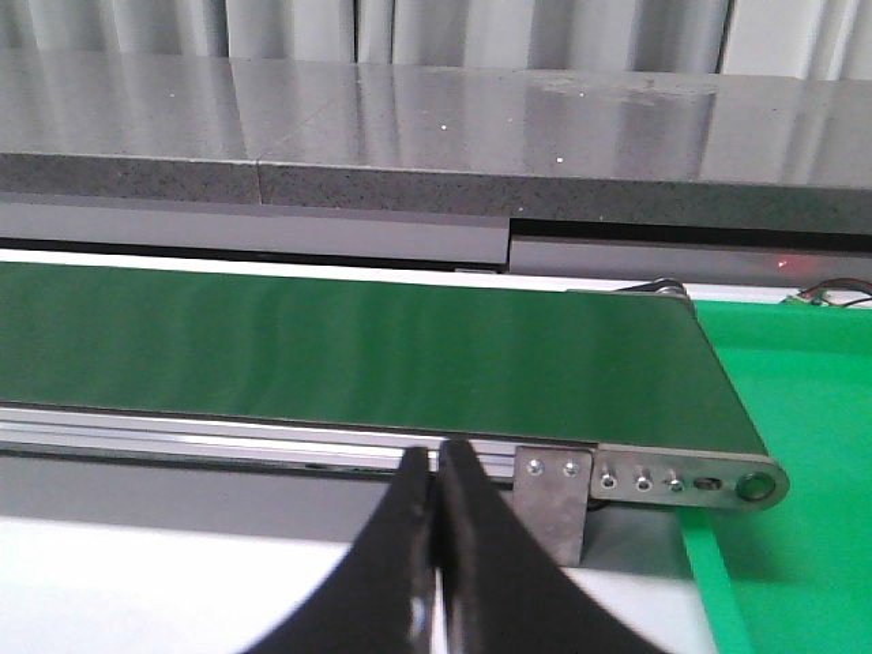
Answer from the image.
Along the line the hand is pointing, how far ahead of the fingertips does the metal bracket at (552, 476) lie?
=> 15.7 cm.
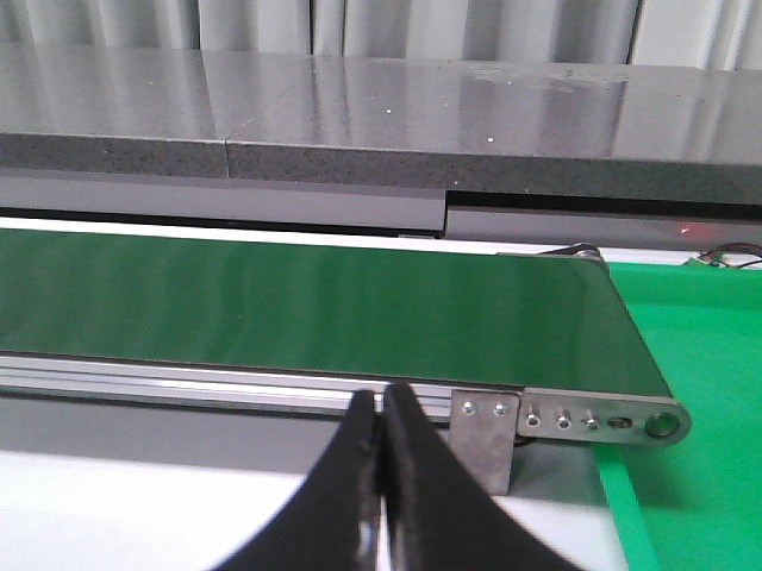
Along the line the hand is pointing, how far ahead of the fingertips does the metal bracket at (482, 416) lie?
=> 15.7 cm.
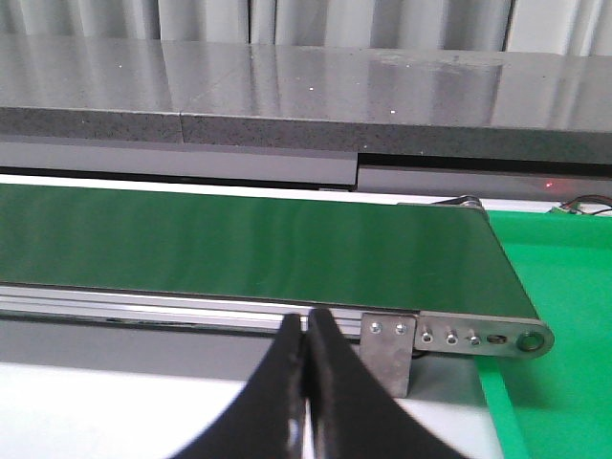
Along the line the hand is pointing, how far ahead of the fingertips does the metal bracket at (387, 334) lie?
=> 15.7 cm.
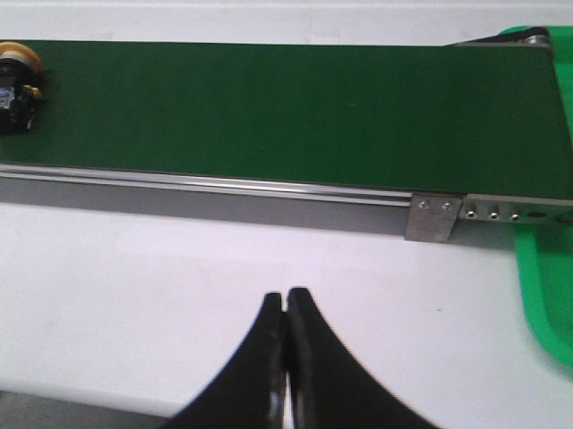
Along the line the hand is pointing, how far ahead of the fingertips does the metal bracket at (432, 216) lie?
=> 20.7 cm.
